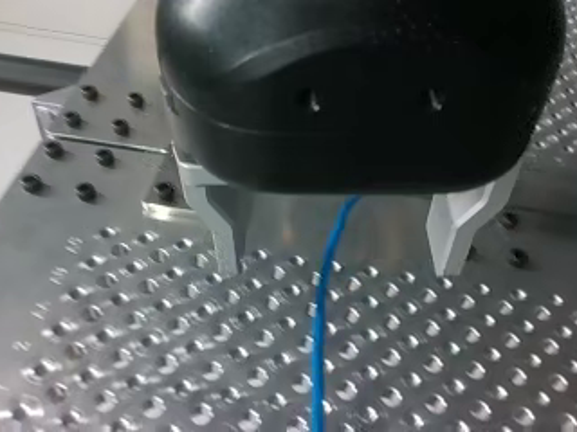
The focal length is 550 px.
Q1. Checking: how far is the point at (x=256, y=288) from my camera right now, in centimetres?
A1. roughly 27.5 centimetres

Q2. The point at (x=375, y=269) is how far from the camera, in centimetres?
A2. roughly 29.1 centimetres

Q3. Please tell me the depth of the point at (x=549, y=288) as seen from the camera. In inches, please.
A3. roughly 11.6 inches

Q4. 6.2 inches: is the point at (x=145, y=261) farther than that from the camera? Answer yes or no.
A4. yes

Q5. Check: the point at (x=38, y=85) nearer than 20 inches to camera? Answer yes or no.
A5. yes

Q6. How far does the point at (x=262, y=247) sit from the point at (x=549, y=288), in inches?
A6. roughly 6.2 inches

